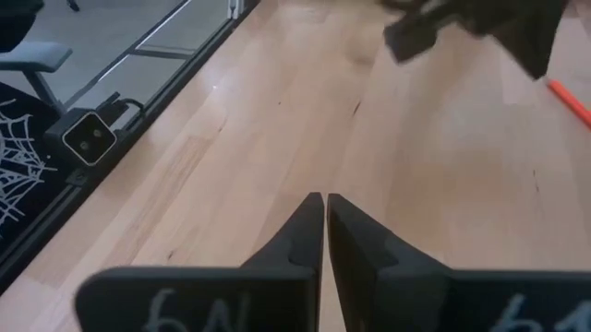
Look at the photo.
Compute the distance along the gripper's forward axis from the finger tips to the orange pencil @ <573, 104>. 19.9cm along the approach axis.
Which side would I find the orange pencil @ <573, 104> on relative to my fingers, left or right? Right, that's it.
